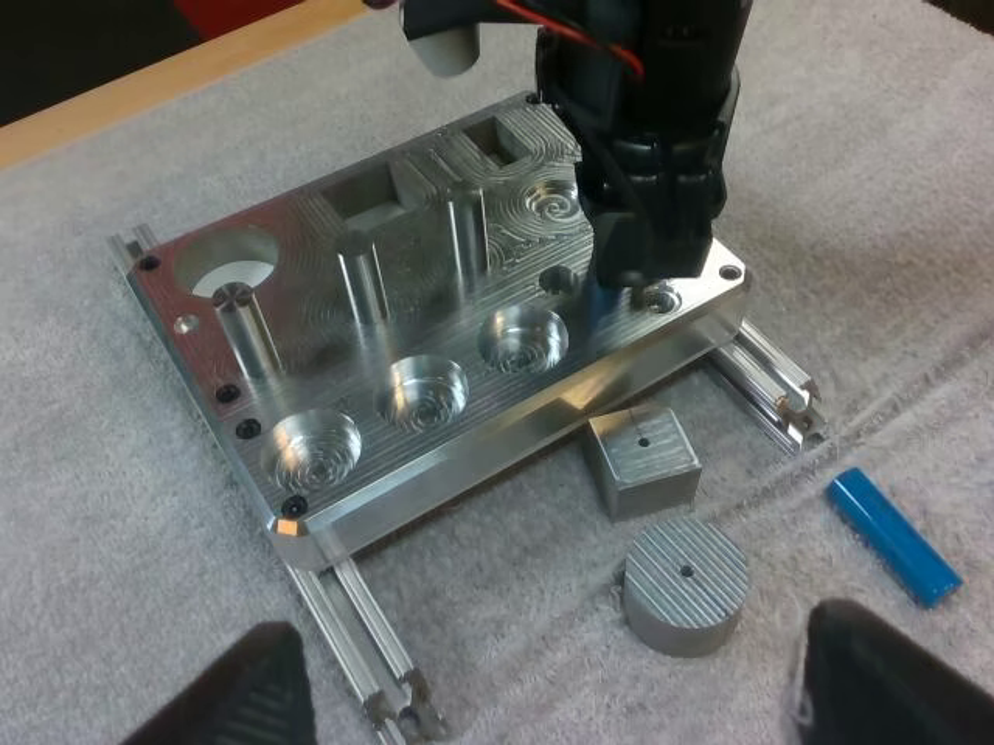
<question>If a scanner read the photo column by column starting from the right, which would it reach first: the loose blue cylinder at (889, 536) or the round grey puck?</question>
<answer>The loose blue cylinder.</answer>
<question>Would a rightward swipe starting at the round grey puck, as seen by the camera, head toward the loose blue cylinder at (889, 536)?</question>
<answer>Yes.</answer>
